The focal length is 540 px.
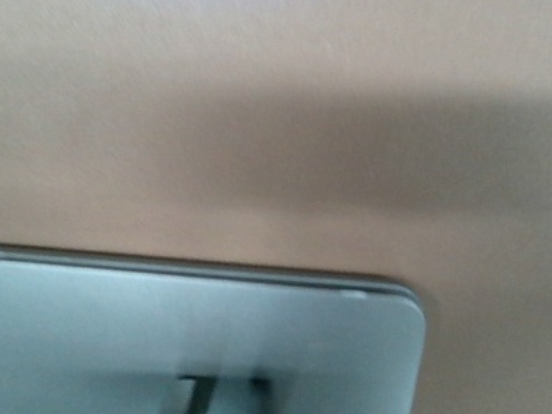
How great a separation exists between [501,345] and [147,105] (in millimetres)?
129

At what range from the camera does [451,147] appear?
150mm

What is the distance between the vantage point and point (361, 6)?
140 millimetres

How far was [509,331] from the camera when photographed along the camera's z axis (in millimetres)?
165

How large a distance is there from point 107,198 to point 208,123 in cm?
3.8

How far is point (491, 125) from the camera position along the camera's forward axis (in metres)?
0.148

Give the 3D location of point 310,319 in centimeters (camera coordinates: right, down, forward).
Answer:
(1.0, 3.3, 15.6)

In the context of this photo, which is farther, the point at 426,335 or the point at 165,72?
the point at 426,335

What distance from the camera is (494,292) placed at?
0.531 ft

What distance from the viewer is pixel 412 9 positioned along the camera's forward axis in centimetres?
14.0

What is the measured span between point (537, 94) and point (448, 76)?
0.024 metres

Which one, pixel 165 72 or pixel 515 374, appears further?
pixel 515 374

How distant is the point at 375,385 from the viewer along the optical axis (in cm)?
16.2

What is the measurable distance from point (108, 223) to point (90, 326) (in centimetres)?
3.2

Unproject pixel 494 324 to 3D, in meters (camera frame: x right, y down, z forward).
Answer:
(0.067, 0.036, 0.165)

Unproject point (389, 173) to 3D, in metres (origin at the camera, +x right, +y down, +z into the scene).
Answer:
(0.032, -0.009, 0.153)

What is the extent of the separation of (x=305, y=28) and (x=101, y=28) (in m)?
0.055

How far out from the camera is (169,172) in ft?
0.505

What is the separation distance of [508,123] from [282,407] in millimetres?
106

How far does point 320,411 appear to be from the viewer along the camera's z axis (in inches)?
6.52
